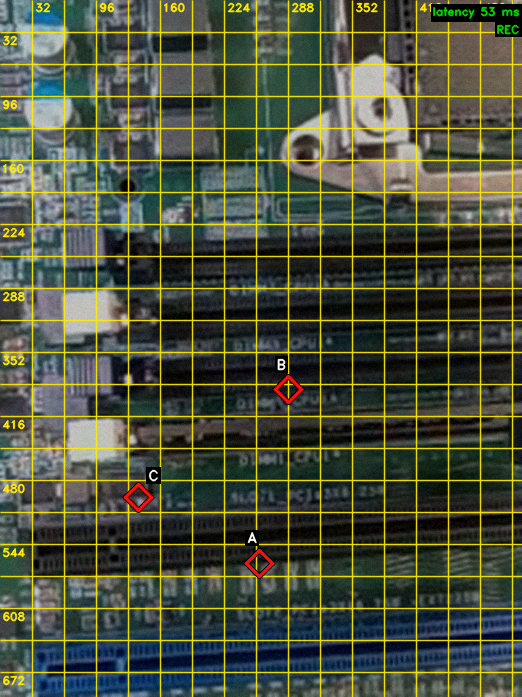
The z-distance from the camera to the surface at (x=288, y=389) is 186 millimeters.
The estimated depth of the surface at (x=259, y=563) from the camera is 183 millimeters.
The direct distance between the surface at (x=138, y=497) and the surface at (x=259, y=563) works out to 25 millimeters.
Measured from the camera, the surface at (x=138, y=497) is 184 millimeters away.
